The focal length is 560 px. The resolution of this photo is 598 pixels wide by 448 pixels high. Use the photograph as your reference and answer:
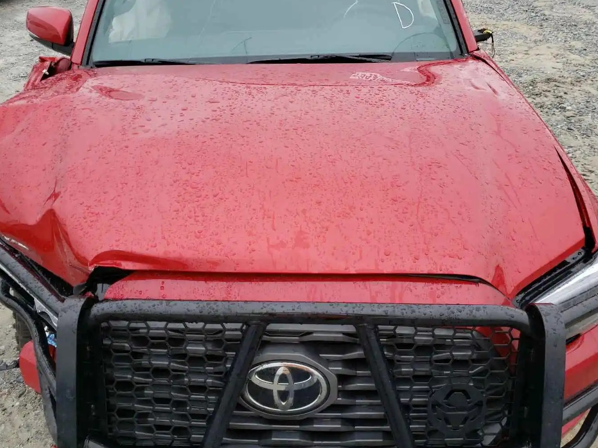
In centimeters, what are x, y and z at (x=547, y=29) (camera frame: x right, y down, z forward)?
(363, -285, 825)

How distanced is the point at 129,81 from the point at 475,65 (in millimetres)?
1391

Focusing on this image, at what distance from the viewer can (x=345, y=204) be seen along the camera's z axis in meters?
1.47

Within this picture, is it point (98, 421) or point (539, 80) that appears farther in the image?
point (539, 80)

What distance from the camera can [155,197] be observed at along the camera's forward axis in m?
1.50

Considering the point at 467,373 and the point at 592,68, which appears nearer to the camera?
the point at 467,373

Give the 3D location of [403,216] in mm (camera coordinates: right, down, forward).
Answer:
(267, -19, 1444)

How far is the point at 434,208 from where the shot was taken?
1474mm

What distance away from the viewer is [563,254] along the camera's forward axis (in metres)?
1.51

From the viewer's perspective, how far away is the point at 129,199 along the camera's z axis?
1496mm

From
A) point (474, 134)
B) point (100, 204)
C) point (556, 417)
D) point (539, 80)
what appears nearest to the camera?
point (556, 417)

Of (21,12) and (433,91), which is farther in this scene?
(21,12)

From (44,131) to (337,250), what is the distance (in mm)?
1086

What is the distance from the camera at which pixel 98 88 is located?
2.06m

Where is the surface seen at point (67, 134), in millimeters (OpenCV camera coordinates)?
(-725, -281, 1765)

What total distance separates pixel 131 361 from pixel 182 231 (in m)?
0.33

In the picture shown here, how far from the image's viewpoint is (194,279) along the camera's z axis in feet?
4.49

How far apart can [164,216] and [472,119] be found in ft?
3.47

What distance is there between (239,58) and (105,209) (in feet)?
3.65

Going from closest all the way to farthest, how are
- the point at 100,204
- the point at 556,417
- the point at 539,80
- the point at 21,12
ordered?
1. the point at 556,417
2. the point at 100,204
3. the point at 539,80
4. the point at 21,12

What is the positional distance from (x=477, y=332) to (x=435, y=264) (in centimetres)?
19

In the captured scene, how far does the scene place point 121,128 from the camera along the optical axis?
1.78 meters

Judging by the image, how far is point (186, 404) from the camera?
4.46 feet
